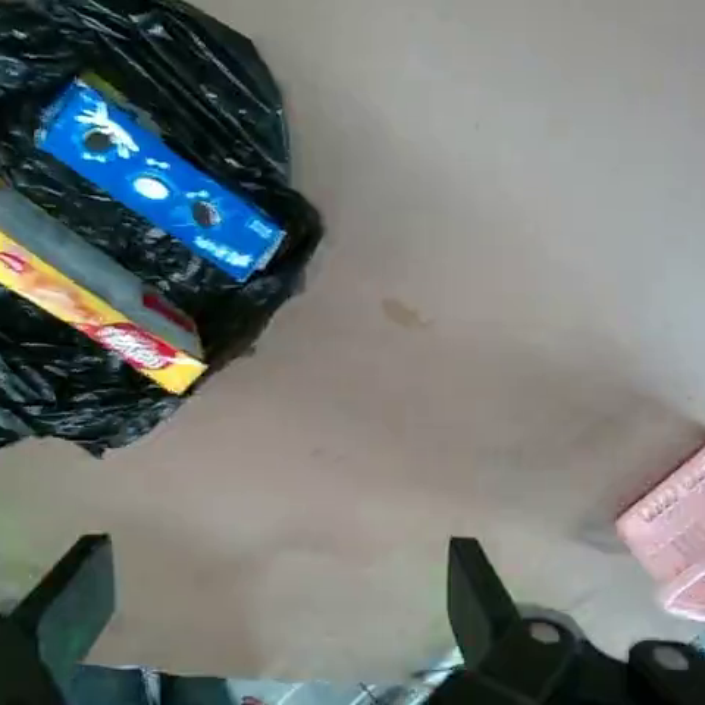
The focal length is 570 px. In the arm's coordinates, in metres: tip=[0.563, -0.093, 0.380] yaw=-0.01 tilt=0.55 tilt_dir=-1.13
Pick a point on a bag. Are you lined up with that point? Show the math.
Bag: at (75, 221)
Going straight down, the gripper lands at: (191, 182)
Gap right in the picture ~ -0.095 m
Gap up in the picture ~ -0.041 m
Picture right, in the arm's axes = (cos(yaw), sin(yaw)) = (cos(-0.01), sin(-0.01)) = (1.000, -0.010)
Picture up, in the arm's axes = (-sin(yaw), cos(yaw)) = (0.010, 1.000)
Move = gap right * picture right + gap up * picture up = -0.095 * (1.000, -0.010) + (-0.041) * (0.010, 1.000) = (-0.095, -0.040) m
New position = tip + move = (0.563, -0.093) + (-0.095, -0.040) = (0.468, -0.133) m
Length of the move = sqrt((-0.095)**2 + (-0.040)**2) = 0.103 m
Lined up (within 0.02 m)? 0.103 >= 0.02, so no
